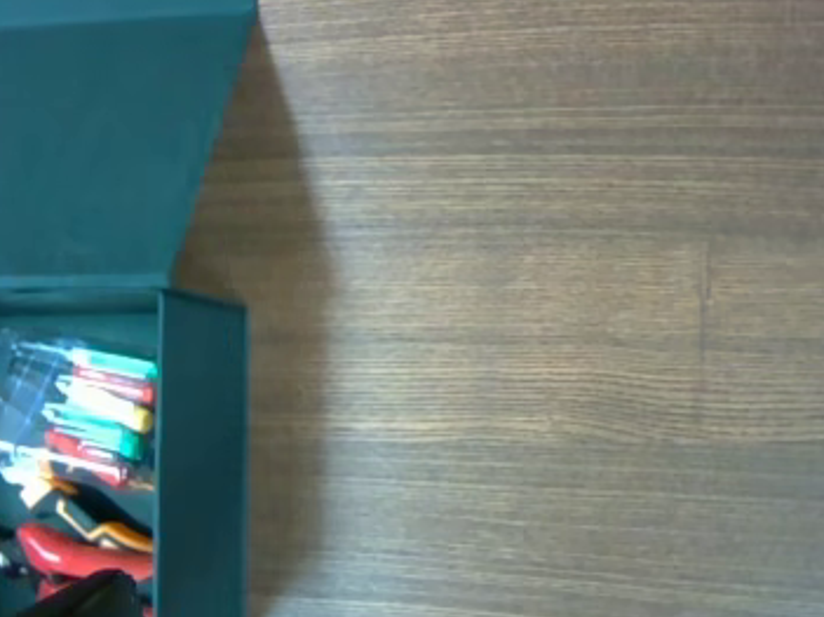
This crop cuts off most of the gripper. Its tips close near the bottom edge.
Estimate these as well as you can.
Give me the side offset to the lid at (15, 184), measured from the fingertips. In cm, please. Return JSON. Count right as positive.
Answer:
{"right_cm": -24.7}
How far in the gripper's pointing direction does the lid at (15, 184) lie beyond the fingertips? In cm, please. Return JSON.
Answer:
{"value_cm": 29.2}
